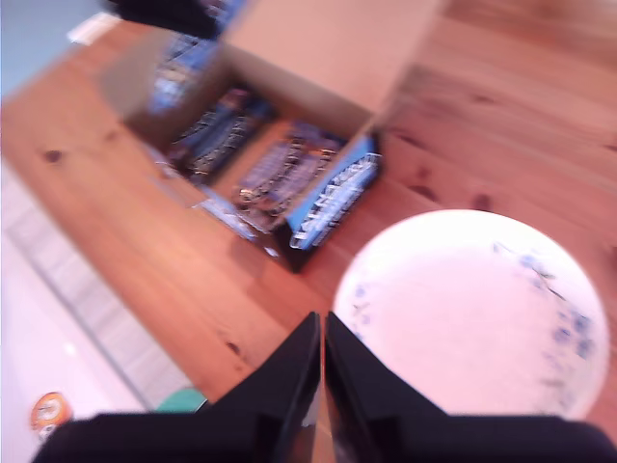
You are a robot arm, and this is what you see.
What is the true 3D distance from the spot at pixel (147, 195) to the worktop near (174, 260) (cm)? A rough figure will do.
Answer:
10 cm
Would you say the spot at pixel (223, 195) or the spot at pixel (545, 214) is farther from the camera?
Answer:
the spot at pixel (223, 195)
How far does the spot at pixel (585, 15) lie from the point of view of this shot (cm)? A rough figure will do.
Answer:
51 cm
